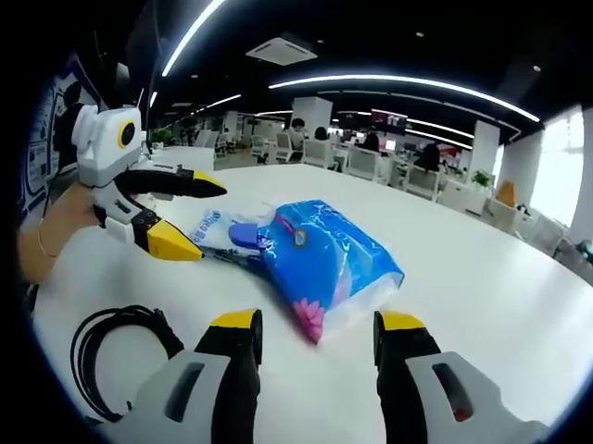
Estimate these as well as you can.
Depth to point 417,220, please.
49.3 centimeters
Let me know the depth of point 411,104.
414.4 centimeters
Give me the range from the camera to point 451,147.
410.9 centimeters
